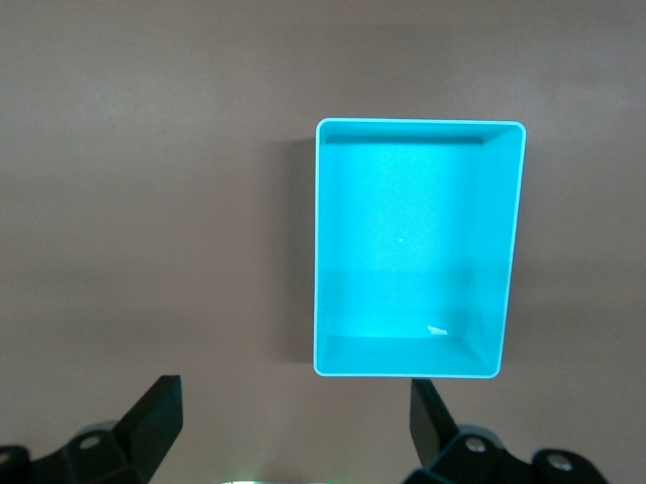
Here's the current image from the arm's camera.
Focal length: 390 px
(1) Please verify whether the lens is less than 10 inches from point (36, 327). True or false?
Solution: false
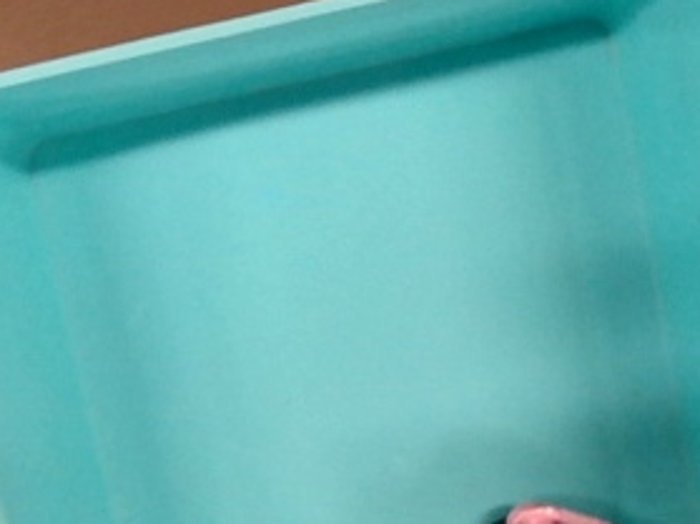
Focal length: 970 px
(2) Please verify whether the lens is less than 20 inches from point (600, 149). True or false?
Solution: true
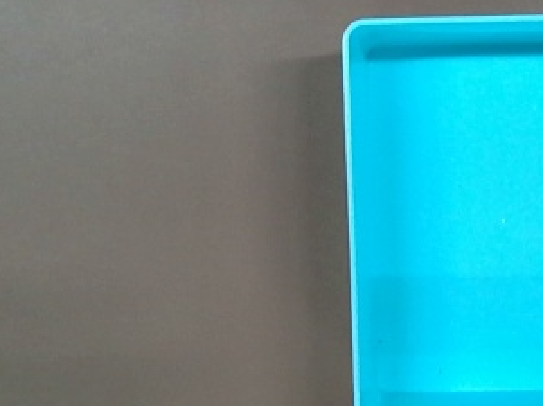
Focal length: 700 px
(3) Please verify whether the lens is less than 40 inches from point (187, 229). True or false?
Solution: true
